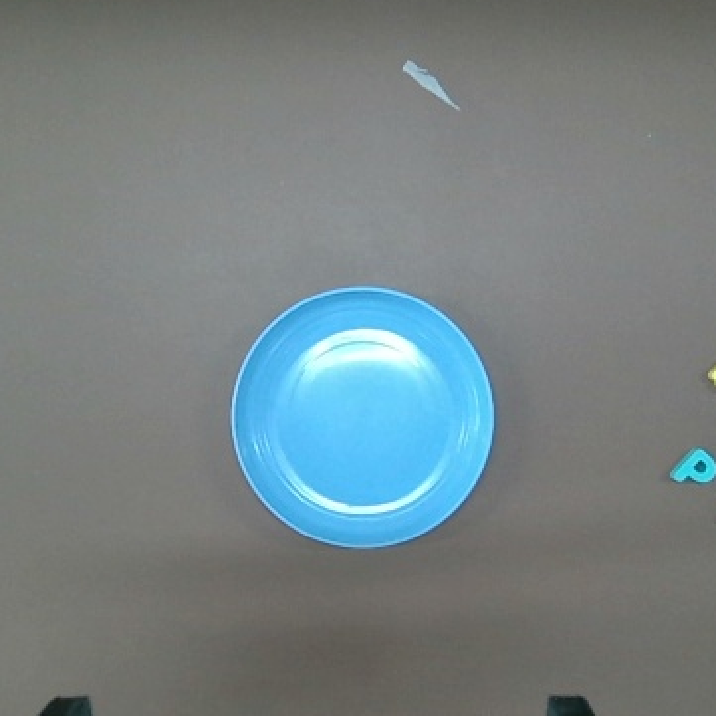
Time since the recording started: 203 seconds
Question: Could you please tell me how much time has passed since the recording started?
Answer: 203 seconds

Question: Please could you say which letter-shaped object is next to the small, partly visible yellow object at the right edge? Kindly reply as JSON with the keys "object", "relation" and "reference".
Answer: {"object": "letter P", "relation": "next to", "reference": "small yellow object"}

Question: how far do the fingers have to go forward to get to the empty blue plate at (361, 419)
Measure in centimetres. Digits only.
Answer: 43.6

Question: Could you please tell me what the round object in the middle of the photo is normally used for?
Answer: Serving or holding food

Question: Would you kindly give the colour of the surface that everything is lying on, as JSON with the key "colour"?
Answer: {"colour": "greyish brown"}

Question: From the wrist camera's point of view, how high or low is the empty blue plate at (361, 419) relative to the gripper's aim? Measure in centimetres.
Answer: up: 2.7

